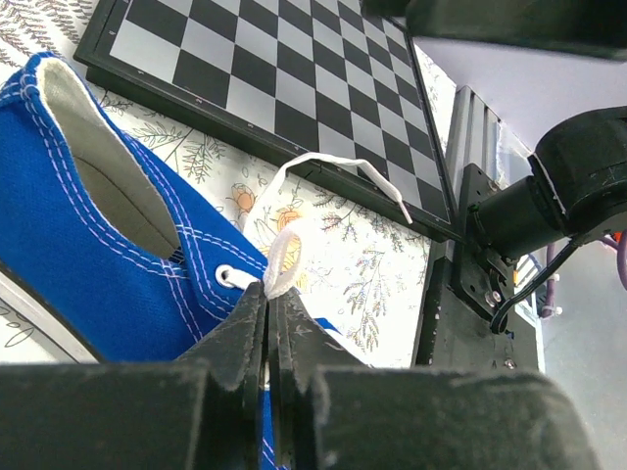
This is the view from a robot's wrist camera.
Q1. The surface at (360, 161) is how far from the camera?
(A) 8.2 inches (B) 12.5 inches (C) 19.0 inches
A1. (B)

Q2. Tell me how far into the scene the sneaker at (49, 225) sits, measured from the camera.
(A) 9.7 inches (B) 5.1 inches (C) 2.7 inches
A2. (B)

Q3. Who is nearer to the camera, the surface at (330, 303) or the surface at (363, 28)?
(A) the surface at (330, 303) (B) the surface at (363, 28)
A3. (A)

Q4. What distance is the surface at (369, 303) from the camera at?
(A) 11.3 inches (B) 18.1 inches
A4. (A)

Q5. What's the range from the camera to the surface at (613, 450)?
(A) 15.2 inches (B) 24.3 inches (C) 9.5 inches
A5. (A)

